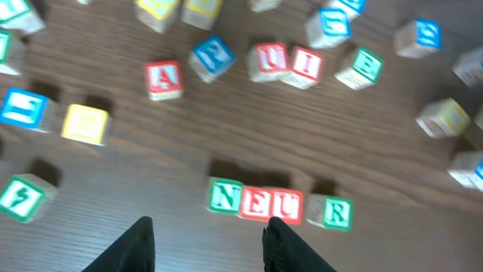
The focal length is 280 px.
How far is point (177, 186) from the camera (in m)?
0.283
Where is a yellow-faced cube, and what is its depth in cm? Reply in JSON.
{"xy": [86, 122], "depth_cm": 24.5}
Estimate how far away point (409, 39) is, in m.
0.327
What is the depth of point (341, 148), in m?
0.319
